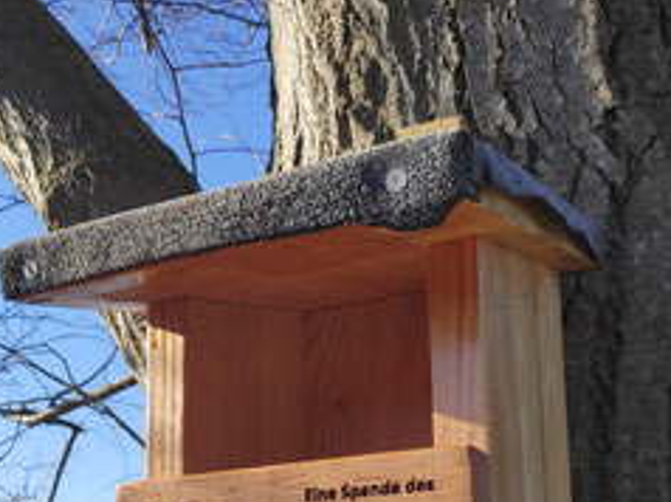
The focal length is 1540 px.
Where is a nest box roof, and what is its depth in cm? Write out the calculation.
Location: (305, 232)
Endpoints: (1, 272), (582, 215)
Apparent size = sqrt((582 - 1)^2 + (272 - 215)^2) = 584 px
Real size ≈ 34.0 cm
Distance from the camera = focal length * real size / apparent size = 1540 * 34.0 / 584 = 89.7 cm
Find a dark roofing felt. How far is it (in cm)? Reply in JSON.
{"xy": [286, 210], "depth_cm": 86.7}
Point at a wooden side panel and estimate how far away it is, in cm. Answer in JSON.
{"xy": [528, 461], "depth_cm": 90.5}
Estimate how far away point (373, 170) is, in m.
0.840
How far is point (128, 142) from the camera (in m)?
1.375
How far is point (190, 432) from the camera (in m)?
0.992
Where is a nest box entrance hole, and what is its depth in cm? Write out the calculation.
Location: (286, 382)
Endpoints: (150, 396), (429, 368)
Apparent size = sqrt((429 - 150)^2 + (396 - 368)^2) = 280 px
Real size ≈ 18.8 cm
Distance from the camera = focal length * real size / apparent size = 1540 * 18.8 / 280 = 103.4 cm
